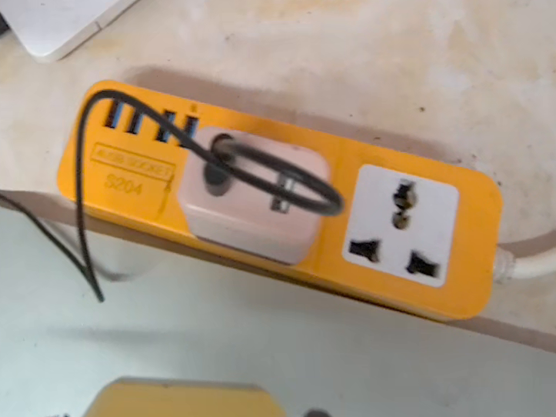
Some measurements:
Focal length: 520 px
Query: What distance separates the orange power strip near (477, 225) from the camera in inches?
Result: 7.6 inches
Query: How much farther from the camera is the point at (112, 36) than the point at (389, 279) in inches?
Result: 1.9 inches
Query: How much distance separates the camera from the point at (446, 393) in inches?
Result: 7.8 inches
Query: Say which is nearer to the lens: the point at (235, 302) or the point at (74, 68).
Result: The point at (235, 302)
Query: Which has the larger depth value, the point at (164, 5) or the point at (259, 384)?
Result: The point at (164, 5)
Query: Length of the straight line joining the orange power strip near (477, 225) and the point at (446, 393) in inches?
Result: 2.2 inches
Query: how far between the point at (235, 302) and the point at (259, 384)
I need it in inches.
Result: 1.1 inches
